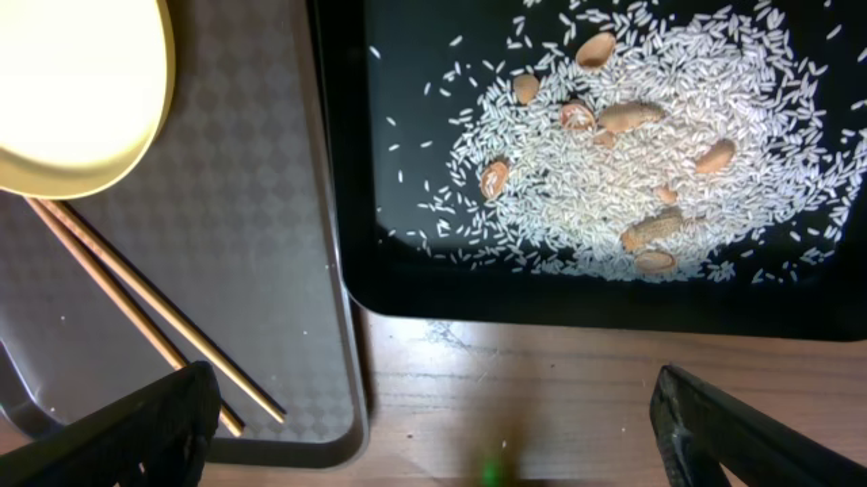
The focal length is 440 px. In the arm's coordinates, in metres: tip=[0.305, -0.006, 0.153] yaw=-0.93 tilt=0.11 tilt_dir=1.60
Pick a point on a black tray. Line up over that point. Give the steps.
Black tray: pixel (408, 284)
Spot straight below the gripper: (458, 201)
Gap right in the picture ≈ -0.028 m
Gap up in the picture ≈ -0.049 m
Picture right, in the arm's axes = (cos(yaw), sin(yaw)) = (cos(-0.93), sin(-0.93)) = (0.598, -0.802)
Picture up, in the arm's axes = (-sin(yaw), cos(yaw)) = (0.802, 0.598)
Move = gap right * picture right + gap up * picture up = -0.028 * (0.598, -0.802) + (-0.049) * (0.802, 0.598) = (-0.056, -0.007) m
Target = tip + move = (0.305, -0.006) + (-0.056, -0.007) = (0.249, -0.013) m
Distance to move = sqrt((-0.056)^2 + (-0.007)^2) = 0.056 m
Already lined up (within 0.02 m)? 0.056 >= 0.02, so no
